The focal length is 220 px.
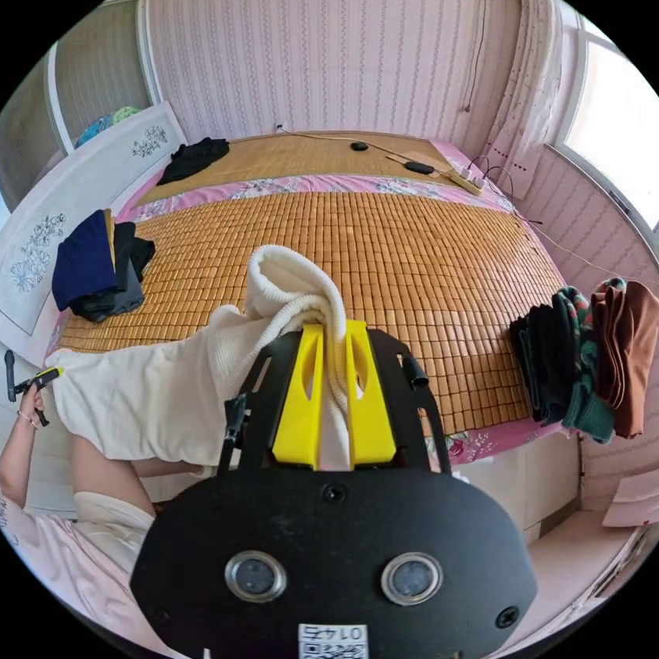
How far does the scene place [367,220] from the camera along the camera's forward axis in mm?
610

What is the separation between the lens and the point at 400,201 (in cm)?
66.6

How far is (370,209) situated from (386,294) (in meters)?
0.348

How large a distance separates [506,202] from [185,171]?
170.6 centimetres

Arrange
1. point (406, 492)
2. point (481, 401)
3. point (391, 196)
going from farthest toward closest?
point (391, 196), point (481, 401), point (406, 492)

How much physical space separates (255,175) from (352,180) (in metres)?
0.442

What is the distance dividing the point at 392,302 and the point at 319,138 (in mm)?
1259

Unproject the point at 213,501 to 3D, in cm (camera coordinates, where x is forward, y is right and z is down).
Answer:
(4.1, -3.0, 4.4)

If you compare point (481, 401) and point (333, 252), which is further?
point (333, 252)

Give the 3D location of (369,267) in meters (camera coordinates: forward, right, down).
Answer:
(0.516, 0.097, -0.151)

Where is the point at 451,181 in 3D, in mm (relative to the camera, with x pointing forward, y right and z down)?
(772, 560, -676)

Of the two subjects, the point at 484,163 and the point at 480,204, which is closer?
the point at 480,204

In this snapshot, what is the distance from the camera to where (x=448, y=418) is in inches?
13.63

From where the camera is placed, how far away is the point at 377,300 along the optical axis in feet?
1.538

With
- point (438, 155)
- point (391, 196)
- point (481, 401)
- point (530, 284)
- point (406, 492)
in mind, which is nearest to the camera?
point (406, 492)

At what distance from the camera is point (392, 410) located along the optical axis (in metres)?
0.071

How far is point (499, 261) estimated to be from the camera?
0.529 metres

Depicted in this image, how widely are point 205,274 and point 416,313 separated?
1.770 feet

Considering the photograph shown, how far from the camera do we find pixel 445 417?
348 mm

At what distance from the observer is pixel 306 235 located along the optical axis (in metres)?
0.579

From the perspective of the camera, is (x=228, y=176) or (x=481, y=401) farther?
(x=228, y=176)

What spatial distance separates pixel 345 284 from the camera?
1.613 ft

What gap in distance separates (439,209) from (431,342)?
540mm
